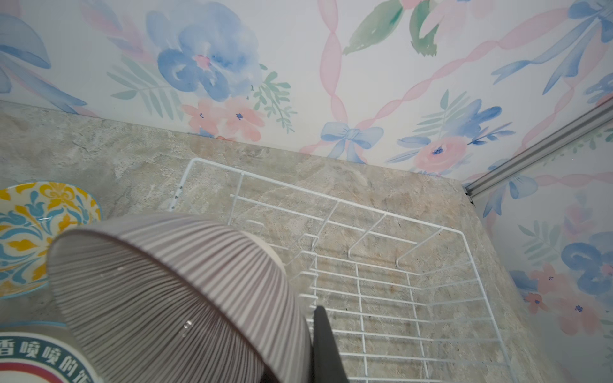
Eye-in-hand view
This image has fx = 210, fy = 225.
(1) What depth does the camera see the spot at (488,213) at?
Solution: ~67.0 cm
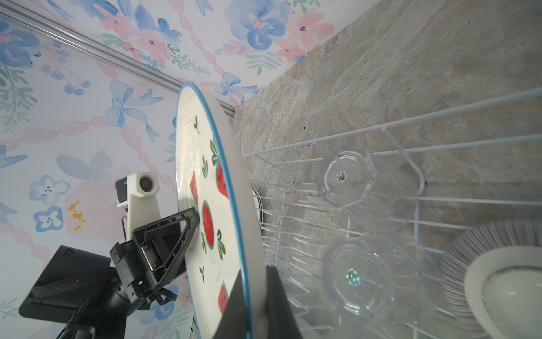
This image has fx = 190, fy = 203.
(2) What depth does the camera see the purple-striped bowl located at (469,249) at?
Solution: ~15.0 cm
